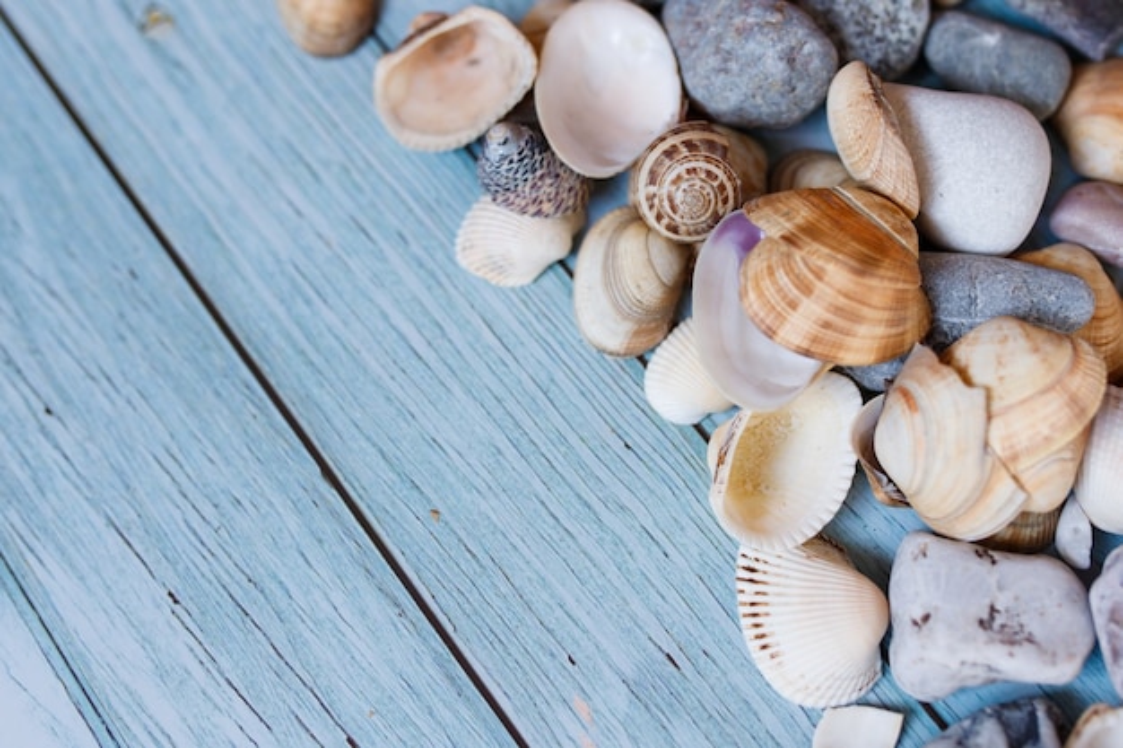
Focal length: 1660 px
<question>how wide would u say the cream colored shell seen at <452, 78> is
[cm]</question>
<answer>2.4 centimeters.</answer>
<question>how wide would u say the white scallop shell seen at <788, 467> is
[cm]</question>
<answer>2.4 centimeters.</answer>
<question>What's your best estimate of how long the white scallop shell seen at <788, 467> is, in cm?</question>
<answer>3.4 centimeters.</answer>
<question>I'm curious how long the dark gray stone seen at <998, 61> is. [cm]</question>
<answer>2.8 centimeters.</answer>
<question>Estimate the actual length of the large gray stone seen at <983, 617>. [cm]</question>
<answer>3.4 centimeters.</answer>
